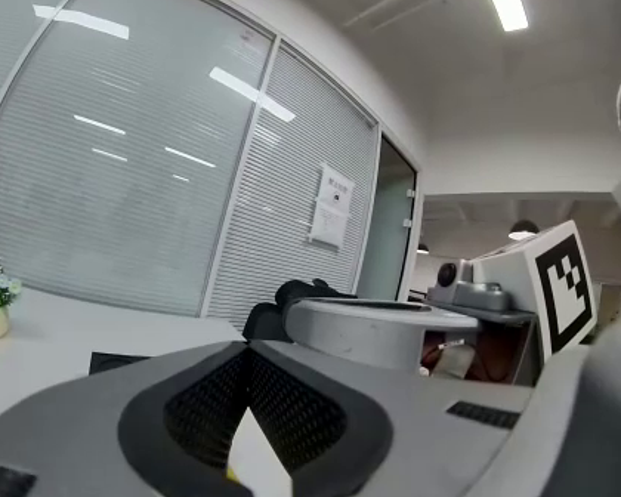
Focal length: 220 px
**Question:** How far does the spot at pixel column 330, row 89 lie from the point of view of this shot?
**Answer:** The picture puts the spot at pixel column 330, row 89 at a depth of 58.3 in.

**Question:** Is the separation between the spot at pixel column 256, row 145 and the camera under 100 in? Return a boolean.
**Answer:** True

**Question:** Could you work out the distance between the spot at pixel column 92, row 324 and the spot at pixel column 330, row 46?
**Answer:** Measured in 3D, the distance from the spot at pixel column 92, row 324 to the spot at pixel column 330, row 46 is 91.7 in.

**Question:** How much more depth does the spot at pixel column 265, row 129 have than the spot at pixel column 111, row 187?
**Answer:** Depth-wise, the spot at pixel column 265, row 129 exceeds the spot at pixel column 111, row 187 by 18.9 in.

**Question:** In this picture, how far from the camera is the spot at pixel column 330, row 46?
**Answer:** The distance from the camera to the spot at pixel column 330, row 46 comes out to 57.6 in.

